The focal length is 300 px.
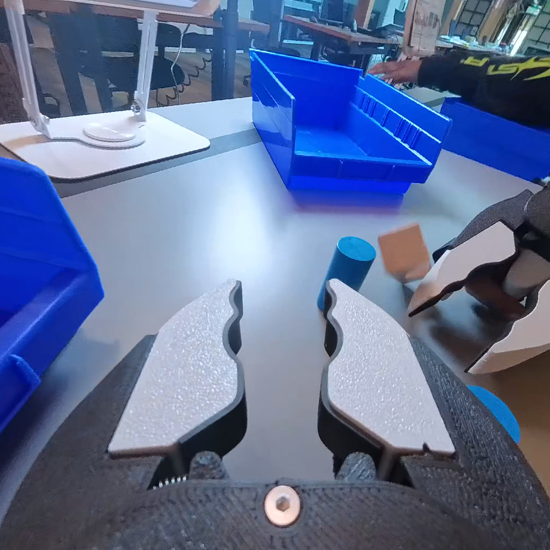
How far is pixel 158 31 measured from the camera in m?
1.768

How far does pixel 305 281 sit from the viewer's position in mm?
273

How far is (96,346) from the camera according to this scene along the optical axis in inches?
7.59

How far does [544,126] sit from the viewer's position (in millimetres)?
636

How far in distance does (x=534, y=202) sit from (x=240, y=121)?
498mm

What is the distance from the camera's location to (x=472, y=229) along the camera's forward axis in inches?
8.64

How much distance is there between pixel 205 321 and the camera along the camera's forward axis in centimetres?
9.8

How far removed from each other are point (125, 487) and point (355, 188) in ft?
1.424

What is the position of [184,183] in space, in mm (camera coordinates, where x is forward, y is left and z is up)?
(373, 108, 106)

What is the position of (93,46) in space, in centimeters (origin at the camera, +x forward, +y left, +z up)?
(128.1, 70.5, 87.8)

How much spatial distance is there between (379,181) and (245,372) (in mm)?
349

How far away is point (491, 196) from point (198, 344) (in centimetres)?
59.6

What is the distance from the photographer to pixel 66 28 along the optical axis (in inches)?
58.06

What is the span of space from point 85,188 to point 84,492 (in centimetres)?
34.7

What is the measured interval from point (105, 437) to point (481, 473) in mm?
78

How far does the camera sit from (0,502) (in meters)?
0.127

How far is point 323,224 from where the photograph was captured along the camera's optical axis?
13.86 inches

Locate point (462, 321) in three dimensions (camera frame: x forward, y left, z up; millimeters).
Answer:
(262, -172, -44)
